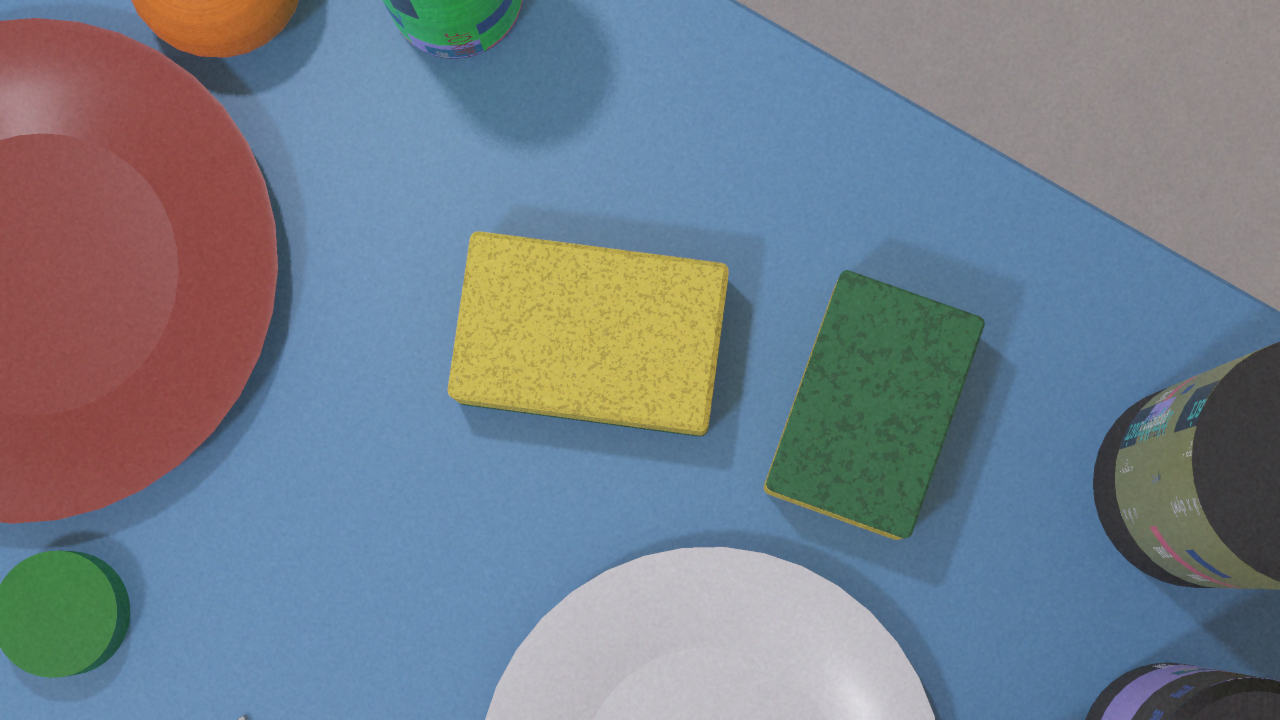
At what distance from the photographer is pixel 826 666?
2.394ft

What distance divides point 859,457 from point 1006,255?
106mm

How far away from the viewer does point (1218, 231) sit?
1573 millimetres

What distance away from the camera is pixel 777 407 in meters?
0.75

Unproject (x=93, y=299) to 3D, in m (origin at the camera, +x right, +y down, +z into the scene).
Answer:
(-0.210, -0.023, 0.759)

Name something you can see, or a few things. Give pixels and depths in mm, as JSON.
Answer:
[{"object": "sponge", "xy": [874, 405], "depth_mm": 714}]

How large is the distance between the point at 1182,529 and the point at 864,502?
0.406ft

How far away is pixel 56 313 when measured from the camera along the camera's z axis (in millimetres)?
759

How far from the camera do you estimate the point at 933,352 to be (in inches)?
28.17

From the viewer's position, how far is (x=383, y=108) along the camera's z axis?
768mm

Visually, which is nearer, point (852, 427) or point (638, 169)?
point (852, 427)

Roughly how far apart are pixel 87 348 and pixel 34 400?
2.8cm

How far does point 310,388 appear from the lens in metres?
0.76

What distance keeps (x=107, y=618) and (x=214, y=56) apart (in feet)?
0.70

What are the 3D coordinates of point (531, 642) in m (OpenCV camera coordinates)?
(-0.040, 0.104, 0.729)

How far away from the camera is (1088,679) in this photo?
73.6 cm
